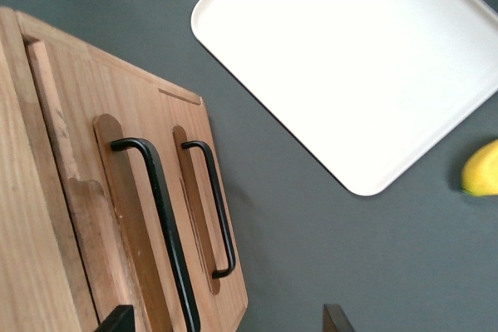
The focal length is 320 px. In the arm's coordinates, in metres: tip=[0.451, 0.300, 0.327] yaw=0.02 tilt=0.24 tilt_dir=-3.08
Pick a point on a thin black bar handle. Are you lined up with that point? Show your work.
Thin black bar handle: at (152, 160)
Going straight down, the gripper lands at: (295, 203)
Offset right in the image ~ -0.076 m
Offset up in the image ~ 0.073 m
Image right, in the arm's axes = (cos(yaw), sin(yaw)) = (cos(0.02), sin(0.02)) = (1.000, 0.020)
Image up, in the arm's axes = (-sin(yaw), cos(yaw)) = (-0.020, 1.000)
Move = offset right * image right + offset up * image up = -0.076 * (1.000, 0.020) + 0.073 * (-0.020, 1.000) = (-0.077, 0.071) m
New position = tip + move = (0.451, 0.300) + (-0.077, 0.071) = (0.374, 0.371) m
Distance to move = sqrt((-0.077)**2 + 0.071**2) = 0.105 m
Lined up (within 0.02 m)? 0.105 >= 0.02, so no
